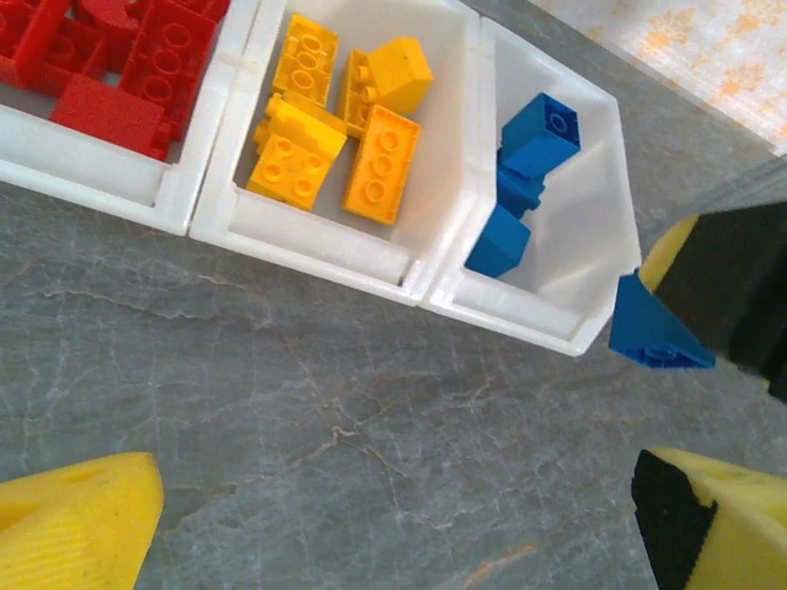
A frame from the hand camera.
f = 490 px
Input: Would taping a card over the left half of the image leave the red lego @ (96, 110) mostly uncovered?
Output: No
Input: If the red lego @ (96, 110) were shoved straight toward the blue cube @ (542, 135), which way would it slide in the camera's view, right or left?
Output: Right
